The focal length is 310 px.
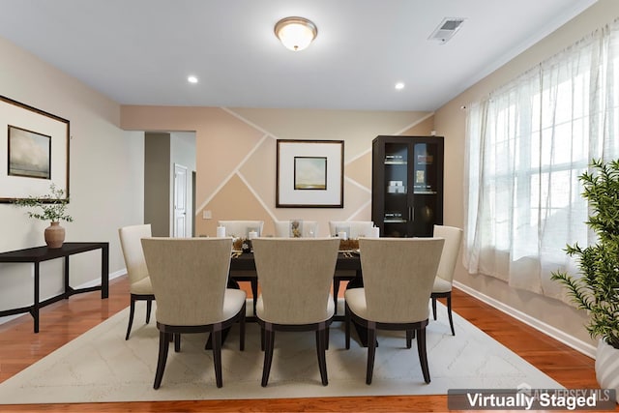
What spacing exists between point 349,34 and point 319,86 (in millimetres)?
1261

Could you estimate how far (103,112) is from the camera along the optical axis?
14.5ft

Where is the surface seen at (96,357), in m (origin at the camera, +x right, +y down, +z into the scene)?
(-1.60, 1.13, 2.30)

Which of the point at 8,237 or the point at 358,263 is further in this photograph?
the point at 8,237

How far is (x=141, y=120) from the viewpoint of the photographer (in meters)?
4.81

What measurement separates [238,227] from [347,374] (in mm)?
1944

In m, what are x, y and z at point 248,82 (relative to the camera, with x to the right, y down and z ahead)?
(-0.78, -1.57, 3.89)

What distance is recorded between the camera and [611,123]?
2174mm

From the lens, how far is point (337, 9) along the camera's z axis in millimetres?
2396

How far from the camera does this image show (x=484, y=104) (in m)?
3.65

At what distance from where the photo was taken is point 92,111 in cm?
418

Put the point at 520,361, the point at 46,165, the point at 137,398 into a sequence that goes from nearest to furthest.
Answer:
the point at 137,398, the point at 520,361, the point at 46,165

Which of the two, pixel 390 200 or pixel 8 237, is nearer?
pixel 8 237

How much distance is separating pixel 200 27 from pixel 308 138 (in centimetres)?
252

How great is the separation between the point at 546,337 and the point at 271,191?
149 inches

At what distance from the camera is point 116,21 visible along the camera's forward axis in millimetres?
2588

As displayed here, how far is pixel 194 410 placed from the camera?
1731 millimetres

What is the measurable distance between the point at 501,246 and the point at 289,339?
249cm

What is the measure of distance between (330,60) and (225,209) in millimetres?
2765

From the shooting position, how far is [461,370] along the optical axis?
2.16 meters

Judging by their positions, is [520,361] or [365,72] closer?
[520,361]

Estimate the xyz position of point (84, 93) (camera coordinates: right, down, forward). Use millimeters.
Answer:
(-2958, -1489, 4031)

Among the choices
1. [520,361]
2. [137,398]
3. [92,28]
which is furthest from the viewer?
[92,28]
